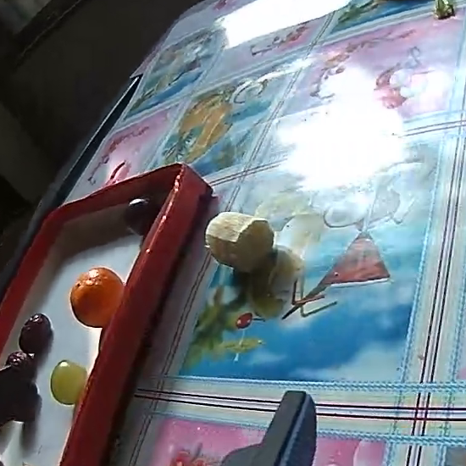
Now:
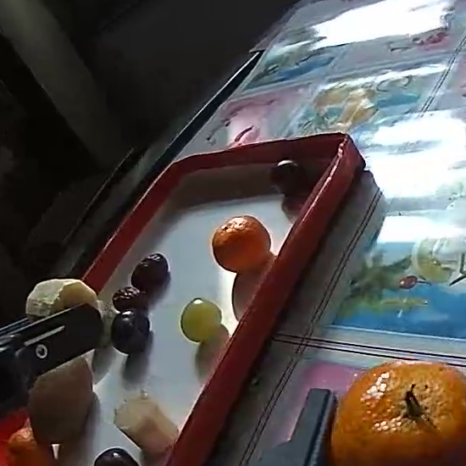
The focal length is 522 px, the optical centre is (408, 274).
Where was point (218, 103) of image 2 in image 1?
[100, 139]
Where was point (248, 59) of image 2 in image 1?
[128, 87]
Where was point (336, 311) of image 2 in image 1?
[183, 359]
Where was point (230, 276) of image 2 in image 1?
[96, 331]
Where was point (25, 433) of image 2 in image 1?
out of view
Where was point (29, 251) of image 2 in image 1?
out of view
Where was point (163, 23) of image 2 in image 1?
[71, 53]
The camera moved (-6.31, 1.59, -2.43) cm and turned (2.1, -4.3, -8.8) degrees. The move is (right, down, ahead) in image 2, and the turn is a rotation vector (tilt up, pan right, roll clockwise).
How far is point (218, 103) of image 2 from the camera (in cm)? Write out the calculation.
In image 1: (100, 139)
Lens distortion: too large to triangulate
Estimated depth ~ 57.3 cm
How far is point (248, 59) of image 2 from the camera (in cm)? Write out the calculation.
In image 1: (128, 87)
Lens distortion: too large to triangulate
Estimated depth ~ 62.3 cm
